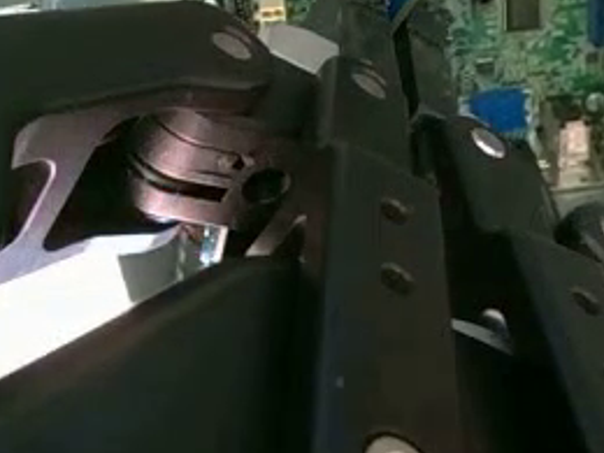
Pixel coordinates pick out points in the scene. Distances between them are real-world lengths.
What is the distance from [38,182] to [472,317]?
0.048 meters

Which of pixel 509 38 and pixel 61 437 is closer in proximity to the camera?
pixel 61 437

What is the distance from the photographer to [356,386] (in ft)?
0.236

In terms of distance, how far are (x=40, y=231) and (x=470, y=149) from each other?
0.185 ft

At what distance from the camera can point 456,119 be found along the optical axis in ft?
0.420

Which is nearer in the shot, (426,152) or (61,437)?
(61,437)

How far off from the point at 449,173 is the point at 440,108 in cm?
1.6

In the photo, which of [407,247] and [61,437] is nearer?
[61,437]

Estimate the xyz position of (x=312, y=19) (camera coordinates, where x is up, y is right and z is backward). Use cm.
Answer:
(3.4, 0.2, -14.8)

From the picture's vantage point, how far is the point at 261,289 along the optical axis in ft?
0.280

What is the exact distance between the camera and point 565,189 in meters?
0.371

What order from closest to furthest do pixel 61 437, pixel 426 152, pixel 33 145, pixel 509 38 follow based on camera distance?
1. pixel 61 437
2. pixel 33 145
3. pixel 426 152
4. pixel 509 38

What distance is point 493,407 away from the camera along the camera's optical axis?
8.8 cm

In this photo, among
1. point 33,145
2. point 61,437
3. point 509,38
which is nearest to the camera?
point 61,437

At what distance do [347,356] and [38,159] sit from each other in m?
0.039

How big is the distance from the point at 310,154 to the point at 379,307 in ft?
0.103

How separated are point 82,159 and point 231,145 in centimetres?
2.2

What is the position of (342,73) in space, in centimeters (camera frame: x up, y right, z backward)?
(2.1, 0.6, -12.5)

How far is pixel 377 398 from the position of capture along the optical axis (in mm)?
72

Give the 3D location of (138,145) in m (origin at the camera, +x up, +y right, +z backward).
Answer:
(0.010, -0.019, -0.109)

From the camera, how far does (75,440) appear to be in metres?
0.065

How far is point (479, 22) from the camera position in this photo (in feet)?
1.183

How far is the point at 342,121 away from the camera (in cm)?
11.4
